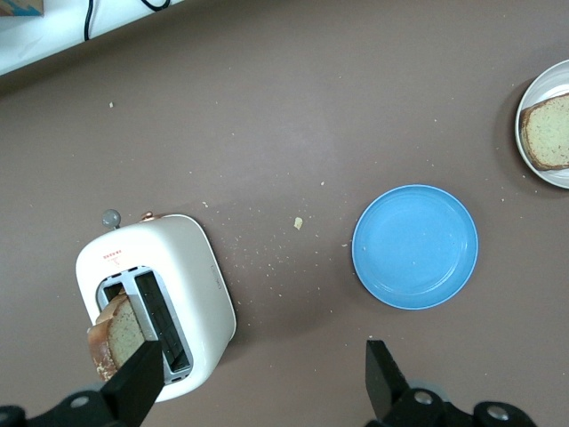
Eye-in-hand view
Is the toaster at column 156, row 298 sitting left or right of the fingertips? Left, I think.
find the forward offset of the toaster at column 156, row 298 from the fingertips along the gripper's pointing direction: About 10.7 inches, forward only.
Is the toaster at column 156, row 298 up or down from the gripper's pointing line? It's down.
